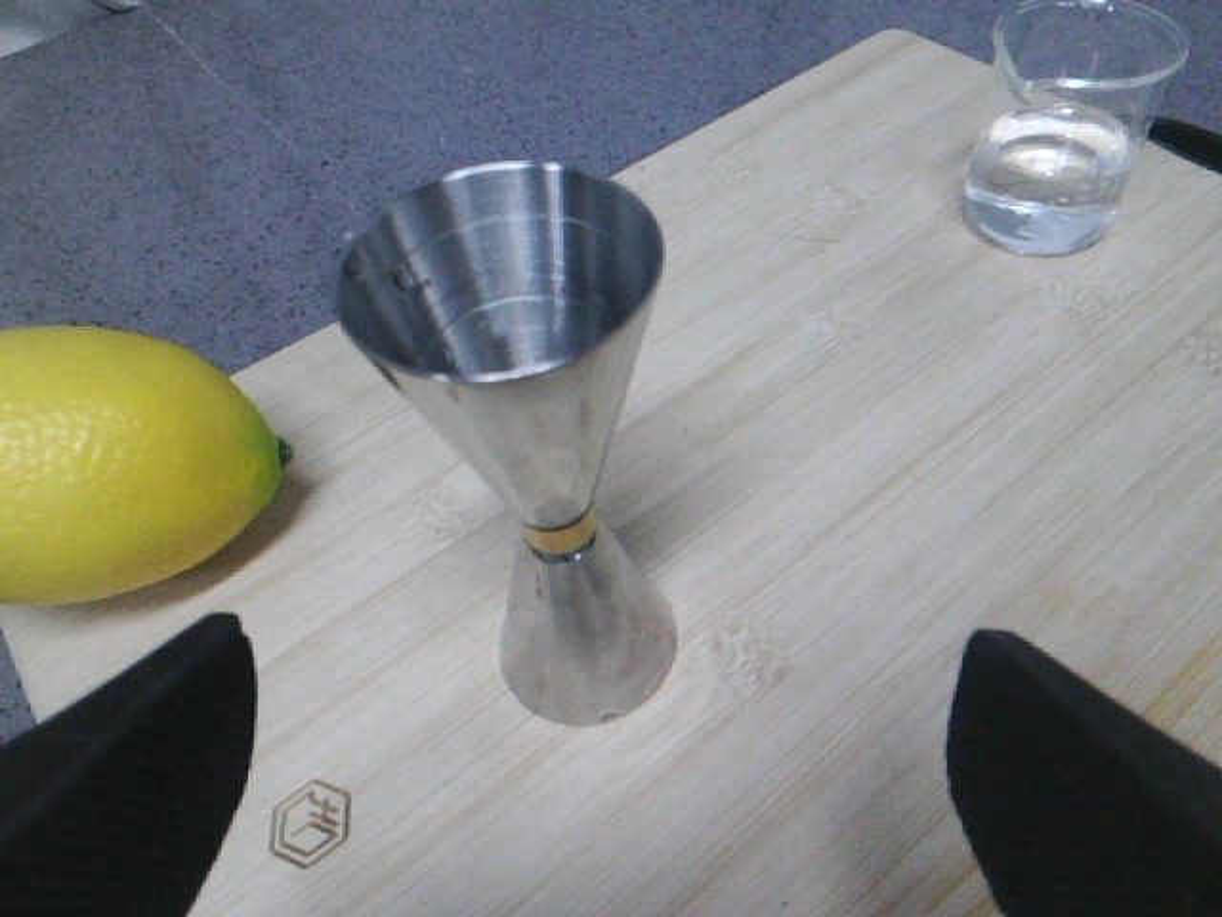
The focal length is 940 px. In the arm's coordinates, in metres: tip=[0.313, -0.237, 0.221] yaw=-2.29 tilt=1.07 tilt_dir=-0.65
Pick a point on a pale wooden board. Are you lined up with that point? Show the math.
Pale wooden board: at (860, 499)
Where the gripper would land if lowered straight down: (650, 891)
Offset right in the image: about 0.056 m
Offset up in the image: about 0.091 m
Image right, in the arm's axes = (cos(yaw), sin(yaw)) = (cos(-2.29), sin(-2.29)) = (-0.659, -0.752)
Image up, in the arm's axes = (-sin(yaw), cos(yaw)) = (0.752, -0.659)
Move = offset right * image right + offset up * image up = 0.056 * (-0.659, -0.752) + 0.091 * (0.752, -0.659) = (0.032, -0.102) m
Goal = tip + move = (0.313, -0.237) + (0.032, -0.102) = (0.345, -0.339) m
Length of the move = sqrt(0.032^2 + (-0.102)^2) = 0.107 m
Lined up (within 0.02 m)? 0.107 >= 0.02, so no
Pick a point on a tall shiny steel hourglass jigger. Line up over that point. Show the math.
Tall shiny steel hourglass jigger: at (529, 428)
Where the gripper would land if lowered straight down: (650, 891)
Offset right in the image: about -0.011 m
Offset up in the image: about 0.035 m
Image right, in the arm's axes = (cos(yaw), sin(yaw)) = (cos(-2.29), sin(-2.29)) = (-0.659, -0.752)
Image up, in the arm's axes = (-sin(yaw), cos(yaw)) = (0.752, -0.659)
Move = offset right * image right + offset up * image up = -0.011 * (-0.659, -0.752) + 0.035 * (0.752, -0.659) = (0.034, -0.015) m
Goal = tip + move = (0.313, -0.237) + (0.034, -0.015) = (0.347, -0.252) m
Length of the move = sqrt(0.034^2 + (-0.015)^2) = 0.037 m
Lined up before the move (within 0.02 m)? 0.037 >= 0.02, so no
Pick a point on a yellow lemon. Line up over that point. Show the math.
Yellow lemon: at (117, 461)
Where the gripper would land if lowered straight down: (650, 891)
Offset right in the image: about -0.109 m
Offset up in the image: about 0.075 m
Image right, in the arm's axes = (cos(yaw), sin(yaw)) = (cos(-2.29), sin(-2.29)) = (-0.659, -0.752)
Image up, in the arm's axes = (-sin(yaw), cos(yaw)) = (0.752, -0.659)
Move = offset right * image right + offset up * image up = -0.109 * (-0.659, -0.752) + 0.075 * (0.752, -0.659) = (0.128, 0.033) m
Goal = tip + move = (0.313, -0.237) + (0.128, 0.033) = (0.441, -0.204) m
Length of the move = sqrt(0.128^2 + 0.033^2) = 0.132 m
Lined up before the move (within 0.02 m)? 0.132 >= 0.02, so no
